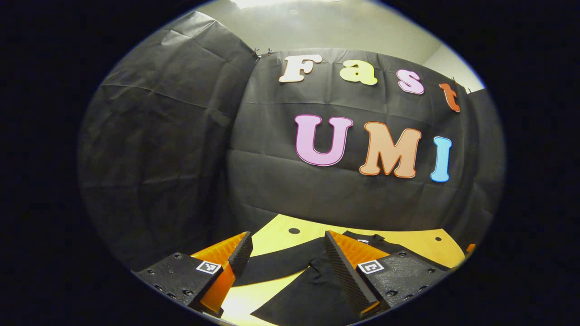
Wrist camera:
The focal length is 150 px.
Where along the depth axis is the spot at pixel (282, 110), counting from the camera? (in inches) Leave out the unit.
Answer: 32.2
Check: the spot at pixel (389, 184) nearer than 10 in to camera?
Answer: no
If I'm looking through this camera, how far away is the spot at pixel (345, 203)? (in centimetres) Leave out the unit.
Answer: 67.7
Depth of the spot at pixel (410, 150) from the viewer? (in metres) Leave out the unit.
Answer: 0.556
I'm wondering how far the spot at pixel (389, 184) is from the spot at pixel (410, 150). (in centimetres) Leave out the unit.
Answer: 24.0
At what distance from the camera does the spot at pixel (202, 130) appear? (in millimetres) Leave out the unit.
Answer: 611
